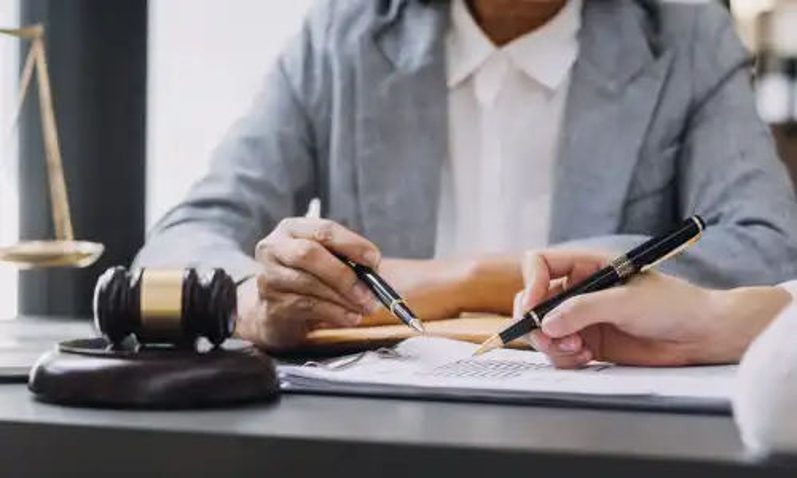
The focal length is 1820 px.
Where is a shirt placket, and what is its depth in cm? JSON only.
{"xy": [491, 152], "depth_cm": 168.1}
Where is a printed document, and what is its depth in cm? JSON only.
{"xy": [509, 372], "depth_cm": 100.5}
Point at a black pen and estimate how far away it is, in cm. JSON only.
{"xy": [606, 278], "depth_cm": 104.6}
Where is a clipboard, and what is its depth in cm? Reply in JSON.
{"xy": [496, 392], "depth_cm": 91.9}
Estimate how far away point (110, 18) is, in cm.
203.5
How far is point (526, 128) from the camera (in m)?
1.681
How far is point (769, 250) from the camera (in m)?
1.493
